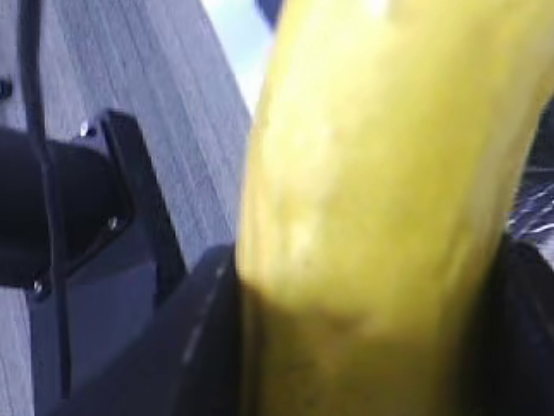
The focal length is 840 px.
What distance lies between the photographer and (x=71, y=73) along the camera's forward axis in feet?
6.490

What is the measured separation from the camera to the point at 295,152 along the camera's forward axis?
0.302 ft

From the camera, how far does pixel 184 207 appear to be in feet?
5.449

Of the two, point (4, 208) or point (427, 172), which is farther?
point (4, 208)

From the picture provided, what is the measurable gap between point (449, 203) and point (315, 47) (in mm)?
22

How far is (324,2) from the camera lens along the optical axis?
8.7cm

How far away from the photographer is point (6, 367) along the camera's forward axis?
192.6 cm

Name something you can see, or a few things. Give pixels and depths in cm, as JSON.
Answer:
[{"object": "banana", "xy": [391, 141], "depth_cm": 8.7}]

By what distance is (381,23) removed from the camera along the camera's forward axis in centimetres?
8.3

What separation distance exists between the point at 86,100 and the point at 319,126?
6.215 ft

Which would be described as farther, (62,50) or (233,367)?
(62,50)

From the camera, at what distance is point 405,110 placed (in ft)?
0.280

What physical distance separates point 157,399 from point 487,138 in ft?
0.136

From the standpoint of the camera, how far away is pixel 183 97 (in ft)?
5.630

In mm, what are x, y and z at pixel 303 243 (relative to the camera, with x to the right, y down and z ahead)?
(3, 4, 94)

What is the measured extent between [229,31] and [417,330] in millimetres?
464

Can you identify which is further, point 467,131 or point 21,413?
point 21,413

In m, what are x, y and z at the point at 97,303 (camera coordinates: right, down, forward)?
(-0.106, 0.056, 0.530)
